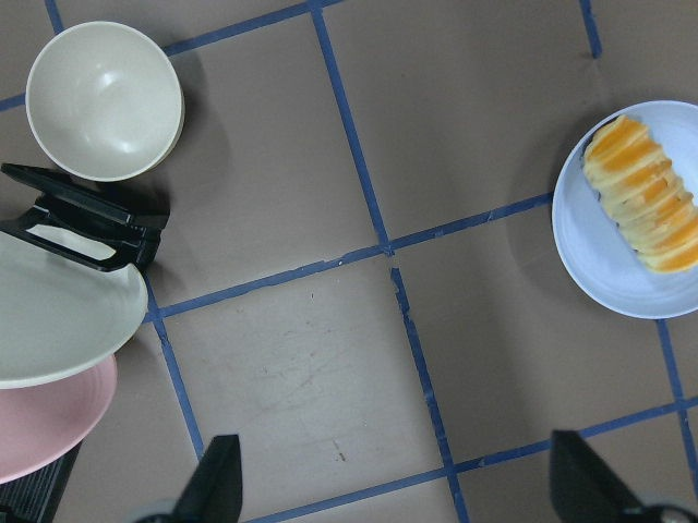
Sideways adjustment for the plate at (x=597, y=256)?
8.8 in right
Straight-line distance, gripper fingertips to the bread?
Approx. 15.5 in
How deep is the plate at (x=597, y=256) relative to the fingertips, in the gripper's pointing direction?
Approx. 13.4 in
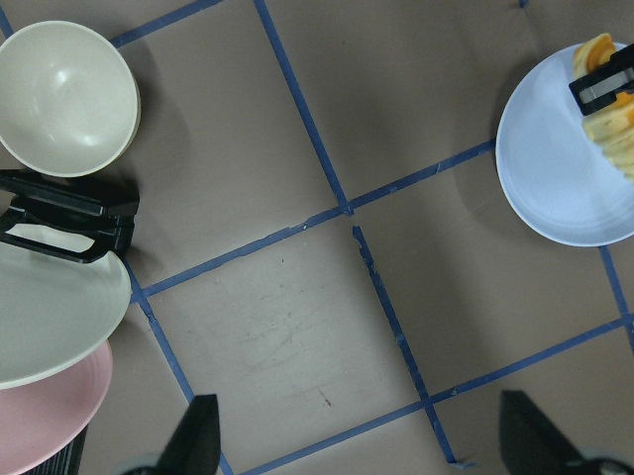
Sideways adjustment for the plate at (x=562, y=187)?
9.5 in right
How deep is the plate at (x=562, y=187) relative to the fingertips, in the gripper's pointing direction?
Approx. 13.2 in
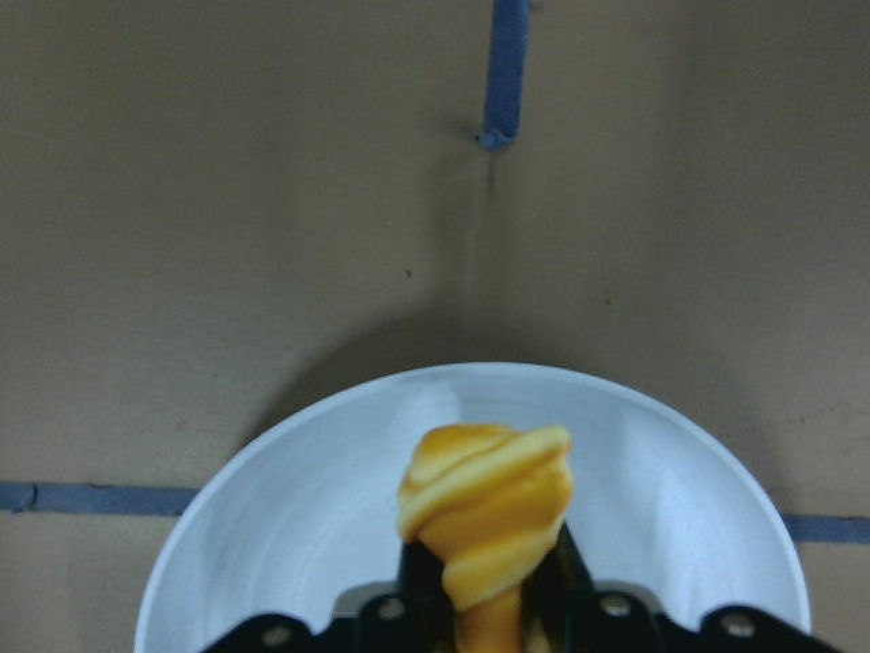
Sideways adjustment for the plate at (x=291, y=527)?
2.3 in left
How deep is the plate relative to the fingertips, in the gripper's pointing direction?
Approx. 1.4 in
